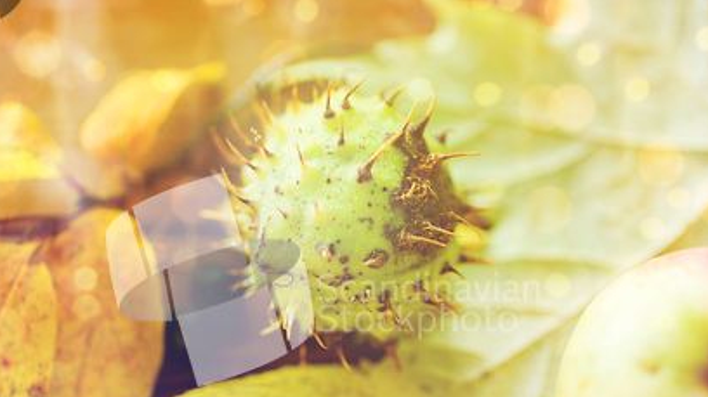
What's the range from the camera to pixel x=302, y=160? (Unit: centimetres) 11 centimetres.
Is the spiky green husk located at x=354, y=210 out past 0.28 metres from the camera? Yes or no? No.
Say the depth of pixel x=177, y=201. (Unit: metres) 0.14 metres.
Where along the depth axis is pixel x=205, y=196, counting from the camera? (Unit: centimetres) 14 centimetres.
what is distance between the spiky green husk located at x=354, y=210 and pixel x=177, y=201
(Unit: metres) 0.05 metres.
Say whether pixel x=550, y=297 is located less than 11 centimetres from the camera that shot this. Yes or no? No.
